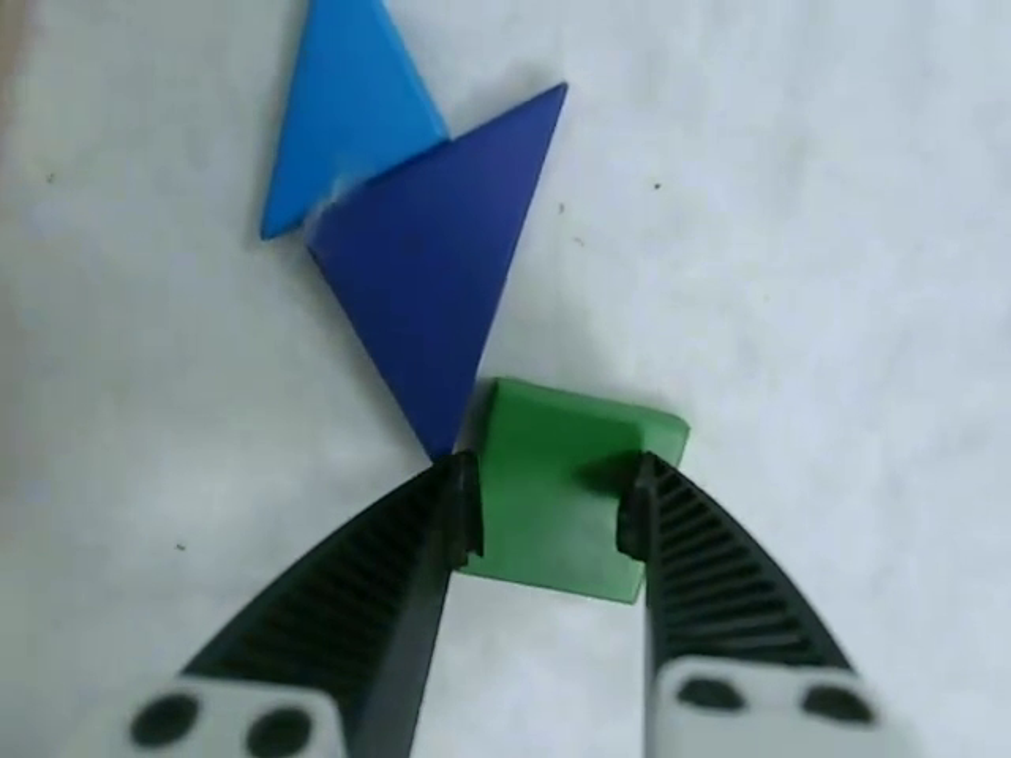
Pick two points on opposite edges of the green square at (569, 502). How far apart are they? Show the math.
Actual size ≈ 3.7 cm
Edge pixels: (551, 589), (592, 396)
Size in pixels = √((592 - 551)² + (589 - 396)²) = 197 px
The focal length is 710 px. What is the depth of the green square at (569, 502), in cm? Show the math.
Depth = focal length · actual size / size in pixels = 710 · 3.7 / 197 = 13.3 cm
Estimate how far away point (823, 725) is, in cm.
7.2
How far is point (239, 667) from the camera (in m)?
0.082
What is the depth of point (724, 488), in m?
0.131
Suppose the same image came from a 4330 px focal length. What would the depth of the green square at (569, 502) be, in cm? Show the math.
Depth = focal length · actual size / size in pixels = 4330 · 3.7 / 197 = 81.3 cm
